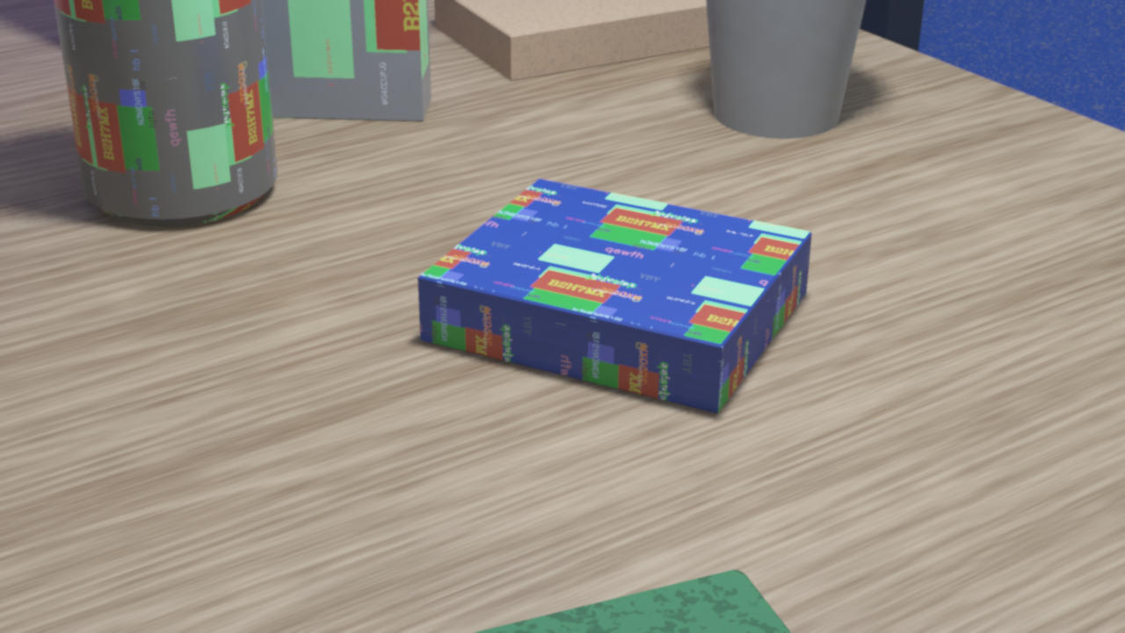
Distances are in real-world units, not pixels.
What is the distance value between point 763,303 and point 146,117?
25.0 cm

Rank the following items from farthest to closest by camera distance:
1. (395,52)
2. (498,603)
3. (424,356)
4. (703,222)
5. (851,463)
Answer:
(395,52)
(703,222)
(424,356)
(851,463)
(498,603)

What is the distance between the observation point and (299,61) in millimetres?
722

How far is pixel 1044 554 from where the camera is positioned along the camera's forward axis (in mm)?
444

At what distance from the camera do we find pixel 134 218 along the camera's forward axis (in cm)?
62.6

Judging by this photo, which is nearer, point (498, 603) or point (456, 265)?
point (498, 603)

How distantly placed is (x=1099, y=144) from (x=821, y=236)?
171mm

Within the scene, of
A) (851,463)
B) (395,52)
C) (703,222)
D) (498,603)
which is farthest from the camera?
(395,52)

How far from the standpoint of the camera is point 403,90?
726mm

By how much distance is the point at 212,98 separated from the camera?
23.93 inches

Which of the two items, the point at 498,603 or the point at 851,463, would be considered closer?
the point at 498,603

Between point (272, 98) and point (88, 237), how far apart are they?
14.0 centimetres

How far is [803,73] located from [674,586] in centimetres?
36.3

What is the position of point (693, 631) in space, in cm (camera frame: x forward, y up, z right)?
(37.6, -7.5, 3.1)

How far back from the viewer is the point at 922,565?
1.442 feet

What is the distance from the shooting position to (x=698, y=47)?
2.707ft

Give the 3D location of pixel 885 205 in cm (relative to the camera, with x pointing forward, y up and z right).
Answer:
(65.3, 4.6, 13.4)

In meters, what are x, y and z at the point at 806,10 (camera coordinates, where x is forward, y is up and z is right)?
(0.681, 0.133, 0.106)

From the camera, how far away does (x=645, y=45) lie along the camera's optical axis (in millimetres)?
809

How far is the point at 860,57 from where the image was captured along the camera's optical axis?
816mm

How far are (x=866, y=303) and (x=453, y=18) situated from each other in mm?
340

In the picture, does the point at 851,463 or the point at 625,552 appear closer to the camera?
the point at 625,552

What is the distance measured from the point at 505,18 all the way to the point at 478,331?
300 millimetres
